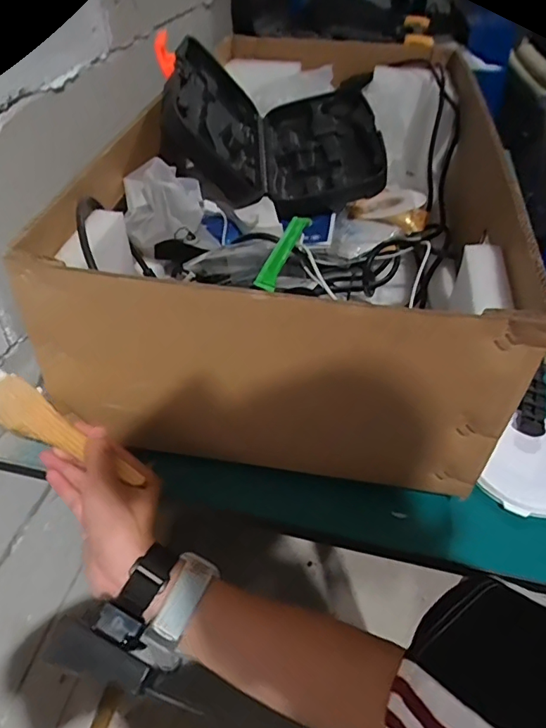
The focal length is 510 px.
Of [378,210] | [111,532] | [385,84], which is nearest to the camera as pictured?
[111,532]

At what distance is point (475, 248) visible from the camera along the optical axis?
17.77 inches

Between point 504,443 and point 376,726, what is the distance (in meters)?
0.300

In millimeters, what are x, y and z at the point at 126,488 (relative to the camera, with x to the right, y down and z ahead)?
(-118, 100, 412)

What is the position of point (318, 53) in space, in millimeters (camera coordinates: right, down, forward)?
(81, -552, 911)

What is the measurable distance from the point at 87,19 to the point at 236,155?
22.5cm

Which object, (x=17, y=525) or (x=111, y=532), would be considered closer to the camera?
(x=111, y=532)

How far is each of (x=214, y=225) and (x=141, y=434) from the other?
29.7 centimetres

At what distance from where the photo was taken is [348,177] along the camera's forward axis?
662 millimetres

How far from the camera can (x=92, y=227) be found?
1.518ft

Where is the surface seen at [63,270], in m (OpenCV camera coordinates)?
(-0.150, -0.067, 0.367)

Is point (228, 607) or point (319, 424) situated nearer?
point (228, 607)

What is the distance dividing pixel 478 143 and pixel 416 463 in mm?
464

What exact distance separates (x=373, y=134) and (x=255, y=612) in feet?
1.982

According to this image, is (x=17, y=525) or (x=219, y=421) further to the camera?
(x=17, y=525)

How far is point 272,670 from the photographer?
36.5 centimetres

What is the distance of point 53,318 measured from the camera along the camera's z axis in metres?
0.403

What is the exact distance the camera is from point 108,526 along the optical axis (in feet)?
1.244

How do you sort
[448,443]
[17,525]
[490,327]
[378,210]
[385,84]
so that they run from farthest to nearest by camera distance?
[385,84], [378,210], [17,525], [448,443], [490,327]

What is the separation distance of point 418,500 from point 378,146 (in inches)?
18.01

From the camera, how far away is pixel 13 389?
0.464 meters

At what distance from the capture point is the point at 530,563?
0.442 meters

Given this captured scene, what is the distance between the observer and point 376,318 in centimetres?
33.1
